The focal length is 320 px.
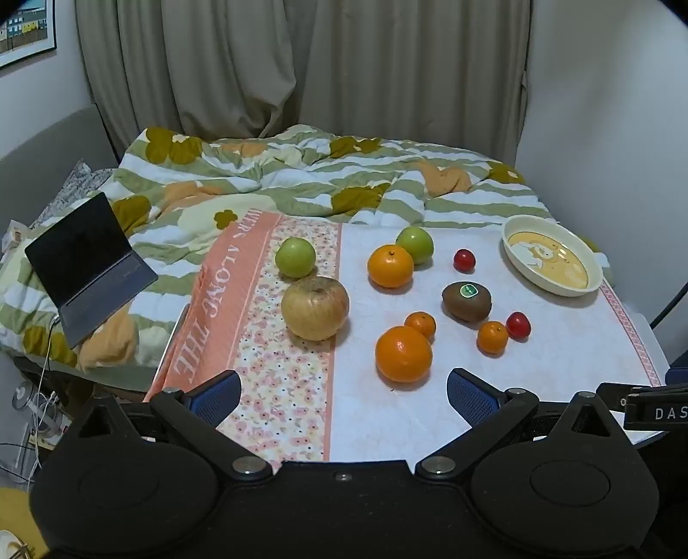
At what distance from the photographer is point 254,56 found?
1028 millimetres

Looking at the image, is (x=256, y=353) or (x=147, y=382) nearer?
(x=256, y=353)

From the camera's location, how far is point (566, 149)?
952 mm

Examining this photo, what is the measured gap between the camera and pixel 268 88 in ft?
3.71

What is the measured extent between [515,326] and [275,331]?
0.29 m

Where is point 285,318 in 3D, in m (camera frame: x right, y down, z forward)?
(-0.063, 0.019, 0.334)

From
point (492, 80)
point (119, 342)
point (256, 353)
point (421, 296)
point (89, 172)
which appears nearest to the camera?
point (256, 353)

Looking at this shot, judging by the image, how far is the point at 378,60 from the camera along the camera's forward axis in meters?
1.16

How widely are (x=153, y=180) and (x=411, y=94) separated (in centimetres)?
116.8

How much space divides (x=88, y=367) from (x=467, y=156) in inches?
61.17

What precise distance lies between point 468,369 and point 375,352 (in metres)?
0.11

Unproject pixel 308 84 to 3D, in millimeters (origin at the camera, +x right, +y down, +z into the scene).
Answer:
(-171, -979, 1217)

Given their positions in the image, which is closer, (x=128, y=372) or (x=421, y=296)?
(x=421, y=296)

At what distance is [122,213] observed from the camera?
81.8 cm

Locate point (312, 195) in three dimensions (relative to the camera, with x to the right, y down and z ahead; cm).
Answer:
(-9.8, -31.3, 92.6)

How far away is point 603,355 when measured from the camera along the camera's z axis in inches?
13.54

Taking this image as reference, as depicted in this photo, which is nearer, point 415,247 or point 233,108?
point 415,247

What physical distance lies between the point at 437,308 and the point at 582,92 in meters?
1.15

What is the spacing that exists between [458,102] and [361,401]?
155.3 centimetres

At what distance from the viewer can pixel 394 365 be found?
0.996 feet

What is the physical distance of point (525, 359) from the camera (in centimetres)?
34.5

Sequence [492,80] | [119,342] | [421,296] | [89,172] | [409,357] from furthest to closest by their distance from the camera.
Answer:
[492,80] > [89,172] > [119,342] > [421,296] > [409,357]

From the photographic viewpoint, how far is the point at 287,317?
33.0cm
